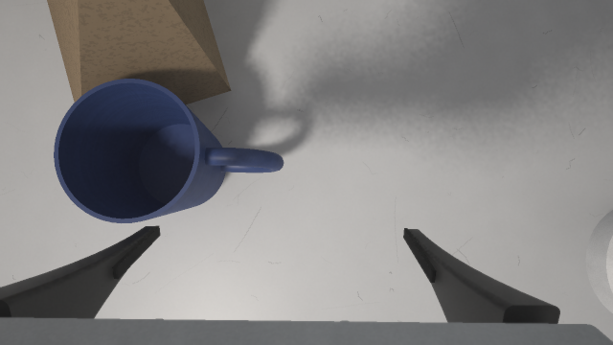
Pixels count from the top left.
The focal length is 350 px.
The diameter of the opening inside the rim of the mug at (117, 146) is 7 centimetres.
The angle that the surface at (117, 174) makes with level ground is 86 degrees.
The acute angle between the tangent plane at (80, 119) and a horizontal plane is 87 degrees.
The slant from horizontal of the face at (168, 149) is 0 degrees.
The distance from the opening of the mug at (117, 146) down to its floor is 7 centimetres.
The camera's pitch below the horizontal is 85 degrees.
